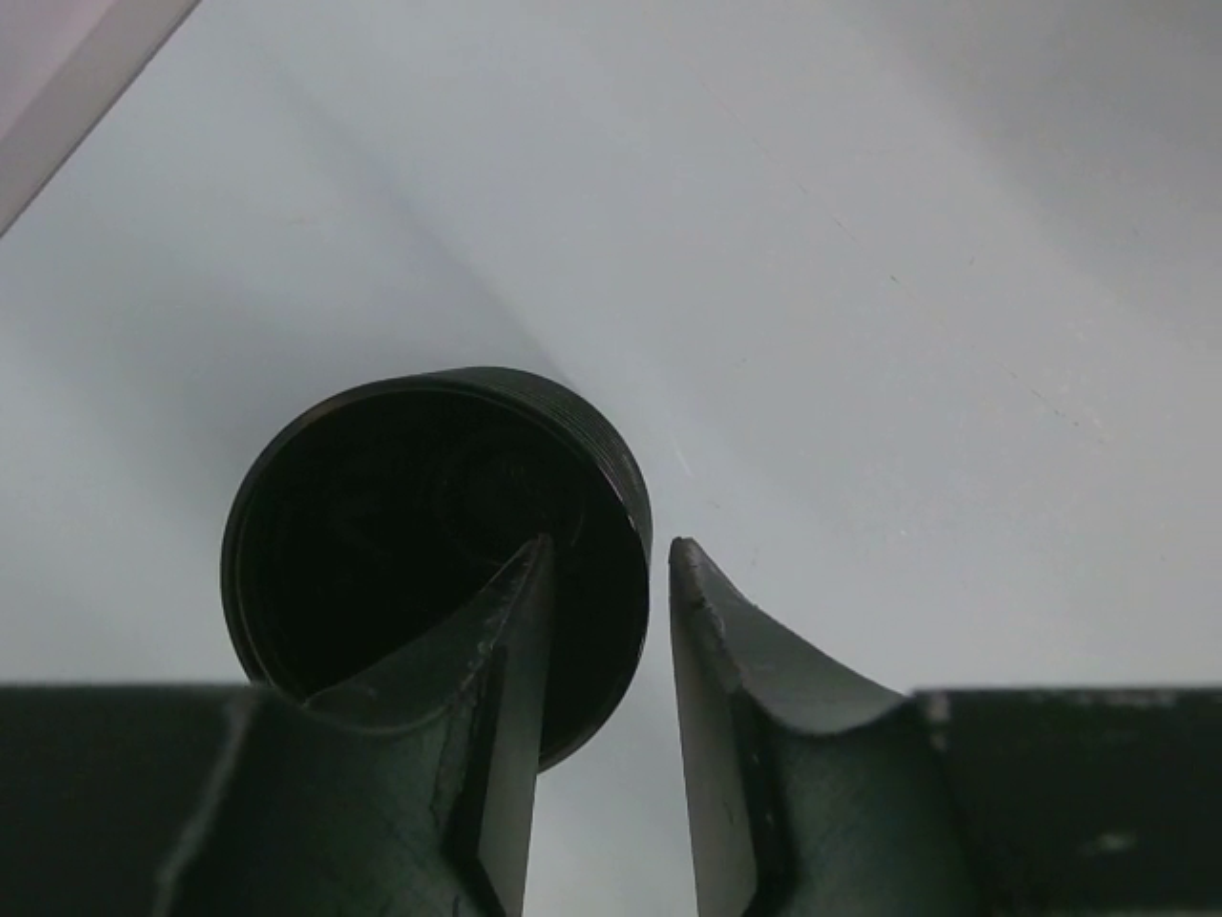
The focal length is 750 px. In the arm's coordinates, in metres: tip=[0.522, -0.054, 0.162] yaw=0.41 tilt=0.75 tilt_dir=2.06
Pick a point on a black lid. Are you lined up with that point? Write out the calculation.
Black lid: pixel (384, 535)
Spot straight below the gripper: (643, 461)
Offset right in the image: about -0.070 m
Offset up in the image: about -0.010 m
Image right, in the arm's axes = (cos(yaw), sin(yaw)) = (cos(0.41), sin(0.41)) = (0.917, 0.399)
Image up, in the arm's axes = (-sin(yaw), cos(yaw)) = (-0.399, 0.917)
Move = offset right * image right + offset up * image up = -0.070 * (0.917, 0.399) + (-0.010) * (-0.399, 0.917) = (-0.060, -0.037) m
Goal = tip + move = (0.522, -0.054) + (-0.060, -0.037) = (0.462, -0.091) m
Length of the move = sqrt((-0.060)^2 + (-0.037)^2) = 0.070 m
Lined up (within 0.02 m)? 0.070 >= 0.02, so no
